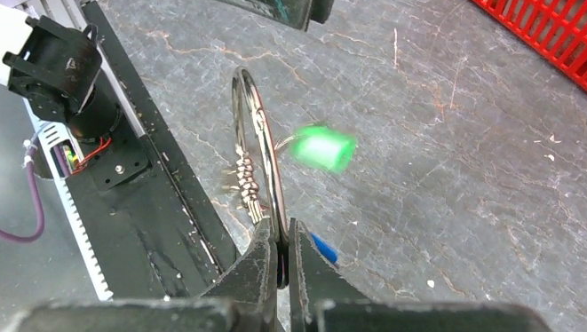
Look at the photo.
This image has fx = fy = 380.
> Checking: how far is the spot at (555, 48) from my camera right now? Tell me briefly.
17.8 inches from the camera.
> Guess how far the spot at (213, 243) is from the lens. Tell me briefly.
Roughly 16.9 inches from the viewpoint.
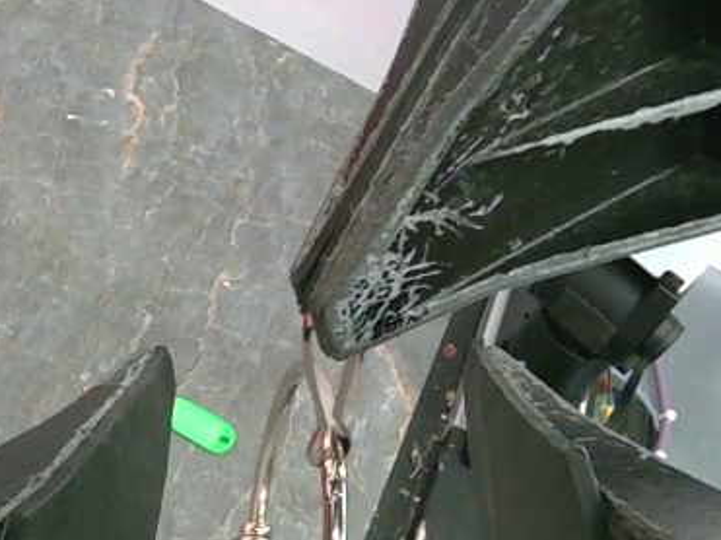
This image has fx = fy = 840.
> Checking: how far is the spot at (319, 535) from my camera right now? Tell me briefly.
18.8 inches from the camera.
> Guess how far the spot at (426, 241) is from the lens. Tell me briefly.
Roughly 5.2 inches from the viewpoint.
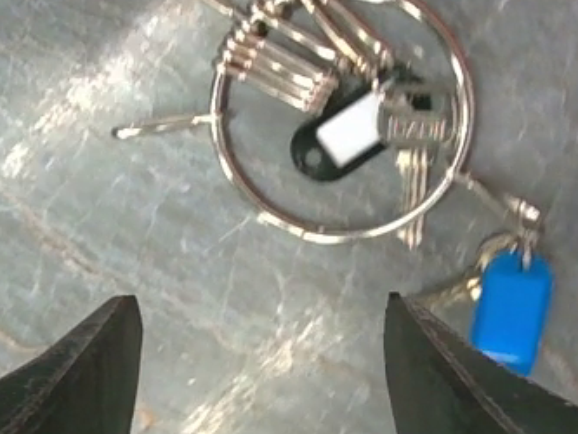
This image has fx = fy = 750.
> Checking: how far is the spot at (245, 115) from my camera right now? Tell me briefly.
9.8 inches from the camera.
> Guess how far the spot at (200, 410) is from the lens. Tell me briefly.
Roughly 10.7 inches from the viewpoint.
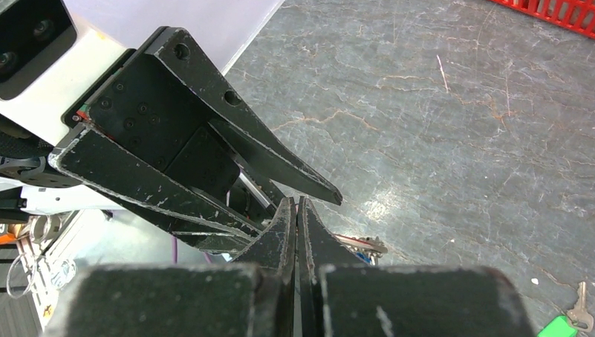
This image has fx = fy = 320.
> Checking: how far is the spot at (70, 259) from my camera right now? Tell me briefly.
29.5 inches from the camera.
> Guess how far the spot at (154, 287) is from the lens. Tell me briefly.
Roughly 1.3 inches from the viewpoint.
